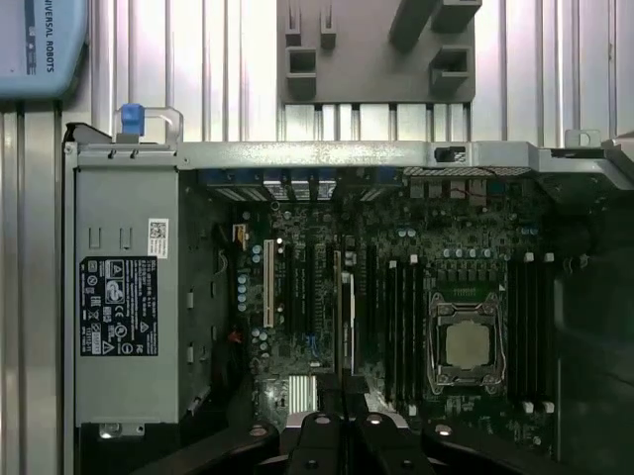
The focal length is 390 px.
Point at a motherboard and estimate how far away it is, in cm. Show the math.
Pixel: (408, 286)
Opposite edges: (242, 318), (547, 312)
Size in the image = √((547 - 242)² + (318 - 312)²) = 305 px
Real size ≈ 30.8 cm
Depth = focal length × real size / size in the image = 390 × 30.8 / 305 = 39.4 cm
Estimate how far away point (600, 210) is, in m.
0.330
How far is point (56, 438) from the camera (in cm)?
40.7
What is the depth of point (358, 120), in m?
0.418
